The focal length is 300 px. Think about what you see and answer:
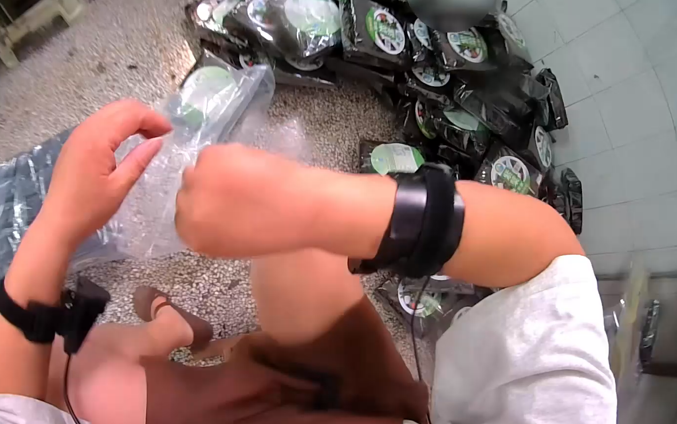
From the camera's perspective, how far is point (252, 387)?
295mm

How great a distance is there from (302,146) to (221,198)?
2.265ft

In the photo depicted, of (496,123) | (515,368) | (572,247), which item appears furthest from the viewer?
(496,123)

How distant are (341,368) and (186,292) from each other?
0.521 m

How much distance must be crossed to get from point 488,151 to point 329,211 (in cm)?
82.5

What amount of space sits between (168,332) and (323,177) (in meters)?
0.511

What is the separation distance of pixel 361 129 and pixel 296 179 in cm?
78.5

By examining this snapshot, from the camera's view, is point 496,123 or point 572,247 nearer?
point 572,247

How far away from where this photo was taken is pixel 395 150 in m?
0.833

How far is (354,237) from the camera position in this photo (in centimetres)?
19.5

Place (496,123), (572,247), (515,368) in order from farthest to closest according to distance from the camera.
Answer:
(496,123), (572,247), (515,368)

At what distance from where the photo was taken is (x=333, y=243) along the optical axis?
0.645ft

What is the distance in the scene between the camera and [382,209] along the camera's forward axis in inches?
7.59

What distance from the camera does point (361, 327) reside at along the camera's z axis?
356 mm

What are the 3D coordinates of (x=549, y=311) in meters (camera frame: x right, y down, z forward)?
(0.149, 0.067, 0.165)

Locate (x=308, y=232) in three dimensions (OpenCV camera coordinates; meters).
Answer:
(-0.019, 0.013, 0.191)

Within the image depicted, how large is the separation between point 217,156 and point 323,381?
28.4cm

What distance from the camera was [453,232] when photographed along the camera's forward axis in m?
0.193

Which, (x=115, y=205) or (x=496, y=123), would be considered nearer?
(x=115, y=205)

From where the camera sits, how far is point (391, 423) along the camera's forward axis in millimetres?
224

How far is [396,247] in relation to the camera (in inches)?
7.83

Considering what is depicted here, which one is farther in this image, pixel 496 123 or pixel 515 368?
pixel 496 123

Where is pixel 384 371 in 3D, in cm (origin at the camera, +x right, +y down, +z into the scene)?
(6.4, 20.7, 35.5)
